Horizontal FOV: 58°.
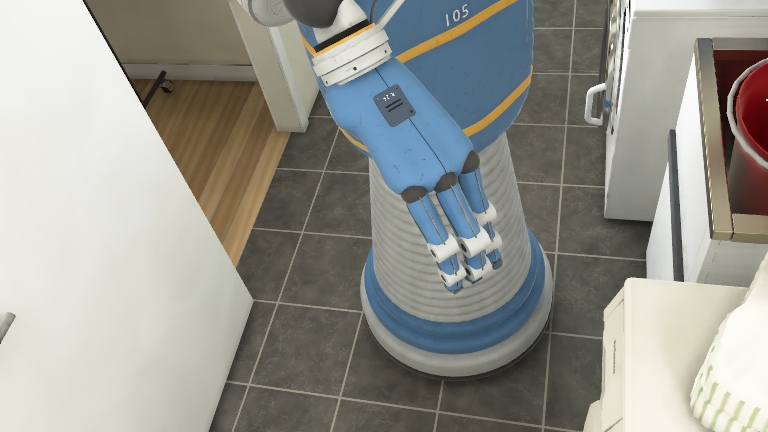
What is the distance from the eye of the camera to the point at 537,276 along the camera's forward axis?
2.022 metres

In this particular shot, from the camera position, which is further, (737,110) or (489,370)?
(489,370)

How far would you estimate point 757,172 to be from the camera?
1317 mm

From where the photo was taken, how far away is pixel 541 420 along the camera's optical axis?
1961mm

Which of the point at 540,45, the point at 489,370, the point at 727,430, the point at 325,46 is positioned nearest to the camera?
the point at 325,46

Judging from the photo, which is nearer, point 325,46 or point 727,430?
point 325,46

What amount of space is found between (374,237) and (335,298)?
1.656 feet

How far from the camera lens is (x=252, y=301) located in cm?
235.4

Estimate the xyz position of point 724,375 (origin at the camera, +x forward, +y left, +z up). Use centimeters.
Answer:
(95.1, -47.1, -22.1)

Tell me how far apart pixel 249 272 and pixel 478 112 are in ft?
4.277

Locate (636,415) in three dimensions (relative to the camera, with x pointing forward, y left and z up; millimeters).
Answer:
(1083, -398, -314)

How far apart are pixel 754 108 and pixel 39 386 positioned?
157.7cm

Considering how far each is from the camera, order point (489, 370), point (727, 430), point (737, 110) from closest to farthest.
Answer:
point (727, 430) → point (737, 110) → point (489, 370)

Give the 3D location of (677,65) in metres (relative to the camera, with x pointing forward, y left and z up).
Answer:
(1.802, -0.769, 0.394)

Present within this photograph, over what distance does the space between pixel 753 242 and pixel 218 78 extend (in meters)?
2.488

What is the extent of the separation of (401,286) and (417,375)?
38.2cm

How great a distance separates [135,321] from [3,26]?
0.752m

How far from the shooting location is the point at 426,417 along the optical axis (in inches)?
79.50

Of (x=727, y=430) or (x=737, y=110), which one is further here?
(x=737, y=110)

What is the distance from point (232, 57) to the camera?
3.059 m

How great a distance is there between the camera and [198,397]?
201.7 centimetres

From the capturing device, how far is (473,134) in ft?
4.733

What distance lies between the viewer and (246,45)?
255.3 centimetres
